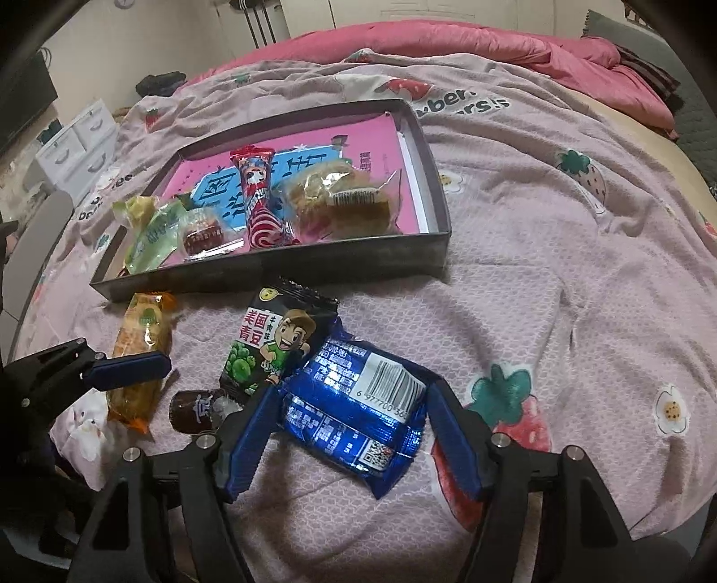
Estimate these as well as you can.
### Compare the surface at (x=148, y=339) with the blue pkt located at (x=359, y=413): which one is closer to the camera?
blue pkt located at (x=359, y=413)

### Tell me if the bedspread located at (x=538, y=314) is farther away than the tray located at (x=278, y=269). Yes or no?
No

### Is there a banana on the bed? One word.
No

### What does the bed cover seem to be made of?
Soft fabric

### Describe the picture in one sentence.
A robot gripper reaches toward a blue packet among wrapped snacks on a strawberry-print bed cover, with more snacks in a shallow grey box behind.

